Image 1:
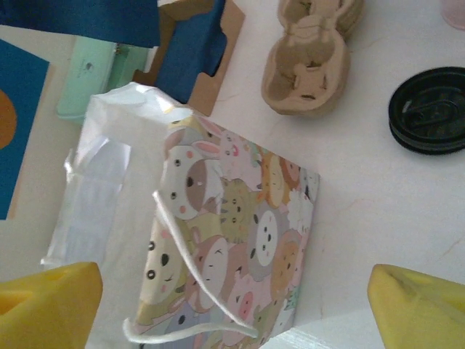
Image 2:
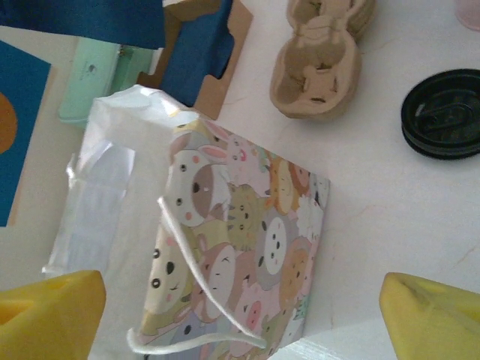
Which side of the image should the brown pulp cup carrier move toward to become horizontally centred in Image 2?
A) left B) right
A) left

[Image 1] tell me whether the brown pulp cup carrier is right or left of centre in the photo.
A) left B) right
B) right

